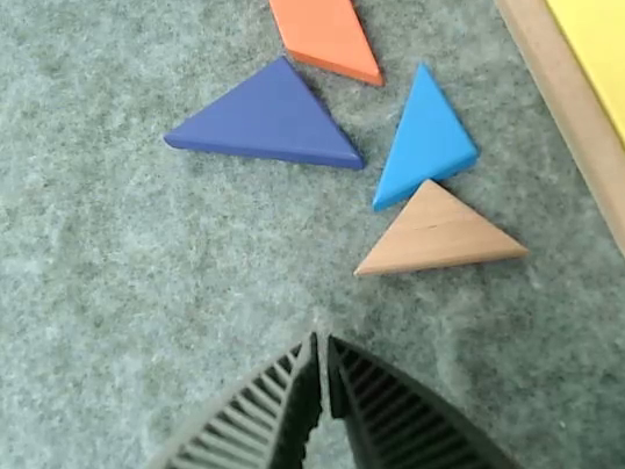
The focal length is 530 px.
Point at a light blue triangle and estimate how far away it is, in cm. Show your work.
Pixel: (424, 141)
Opposite edges: (393, 135), (474, 162)
Size in the image = sqrt((474 - 393)^2 + (162 - 135)^2) = 85 px
Real size: about 2.4 cm
Distance = focal length * real size / size in the image = 530 * 2.4 / 85 = 15.0 cm
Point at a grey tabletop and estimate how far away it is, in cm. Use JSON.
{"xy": [117, 280], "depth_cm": 16.5}
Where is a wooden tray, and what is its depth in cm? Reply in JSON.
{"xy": [572, 141], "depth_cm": 14.6}
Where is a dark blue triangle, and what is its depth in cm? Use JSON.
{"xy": [270, 117], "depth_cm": 15.9}
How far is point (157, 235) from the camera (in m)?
0.166
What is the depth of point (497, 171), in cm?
15.2
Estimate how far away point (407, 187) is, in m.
0.148
